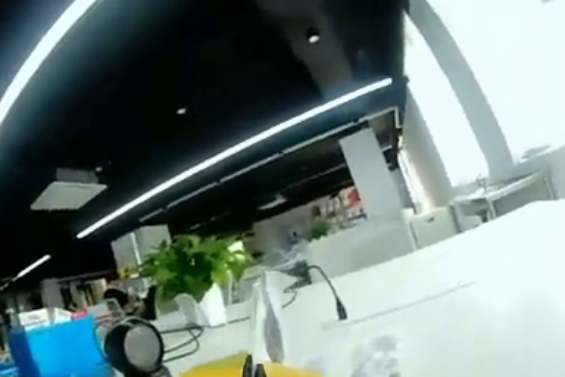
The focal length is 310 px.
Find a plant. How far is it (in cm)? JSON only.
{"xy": [189, 264], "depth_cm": 93.2}
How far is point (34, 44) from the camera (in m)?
1.441
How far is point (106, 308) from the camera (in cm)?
128.9
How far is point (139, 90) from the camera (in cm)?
267.3
